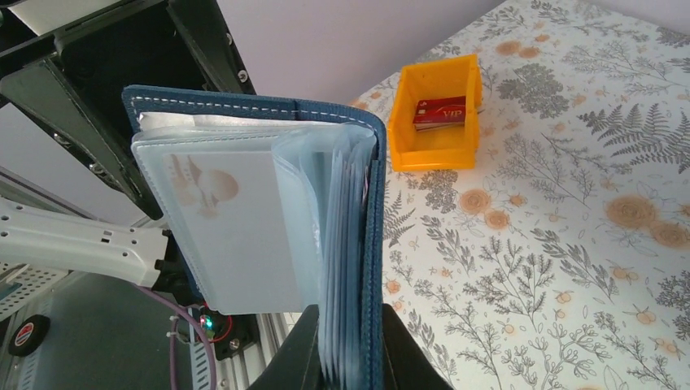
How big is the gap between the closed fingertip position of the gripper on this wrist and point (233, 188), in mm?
55

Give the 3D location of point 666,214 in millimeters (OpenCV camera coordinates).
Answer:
(354, 18, 382)

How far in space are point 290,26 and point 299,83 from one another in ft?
0.357

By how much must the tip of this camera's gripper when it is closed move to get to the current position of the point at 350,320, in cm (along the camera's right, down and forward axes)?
(-0.1, -0.9, -2.5)

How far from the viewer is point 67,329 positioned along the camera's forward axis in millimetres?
674

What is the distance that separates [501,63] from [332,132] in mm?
620

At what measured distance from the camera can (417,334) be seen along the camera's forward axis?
0.419 m

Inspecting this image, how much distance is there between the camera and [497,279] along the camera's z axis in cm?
41.7

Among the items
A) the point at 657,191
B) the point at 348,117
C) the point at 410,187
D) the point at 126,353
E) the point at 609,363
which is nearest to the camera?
the point at 348,117

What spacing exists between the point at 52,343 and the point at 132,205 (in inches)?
11.74

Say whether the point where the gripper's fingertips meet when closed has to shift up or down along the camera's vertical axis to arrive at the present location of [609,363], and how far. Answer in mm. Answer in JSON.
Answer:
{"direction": "down", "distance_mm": 126}

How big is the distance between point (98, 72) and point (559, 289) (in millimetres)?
444

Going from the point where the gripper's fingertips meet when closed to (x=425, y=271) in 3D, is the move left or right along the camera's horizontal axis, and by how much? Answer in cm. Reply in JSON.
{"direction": "right", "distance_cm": 10.2}

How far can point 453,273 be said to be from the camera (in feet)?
1.449

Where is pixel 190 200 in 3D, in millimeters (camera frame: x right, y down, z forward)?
(-51, 1, 114)

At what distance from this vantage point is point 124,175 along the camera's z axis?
130 mm

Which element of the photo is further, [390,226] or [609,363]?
[390,226]

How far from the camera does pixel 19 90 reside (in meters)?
0.134

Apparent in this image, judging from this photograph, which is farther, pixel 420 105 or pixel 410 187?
pixel 420 105

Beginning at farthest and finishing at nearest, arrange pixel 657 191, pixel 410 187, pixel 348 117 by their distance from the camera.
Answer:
pixel 410 187 > pixel 657 191 > pixel 348 117

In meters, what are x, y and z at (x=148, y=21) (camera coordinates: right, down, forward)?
(-0.086, -0.077, 0.150)

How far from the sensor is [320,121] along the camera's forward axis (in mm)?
100

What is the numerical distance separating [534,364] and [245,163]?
0.384 metres

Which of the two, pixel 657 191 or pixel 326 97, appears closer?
pixel 657 191

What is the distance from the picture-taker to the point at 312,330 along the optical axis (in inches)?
2.93

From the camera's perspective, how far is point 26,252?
0.371 metres
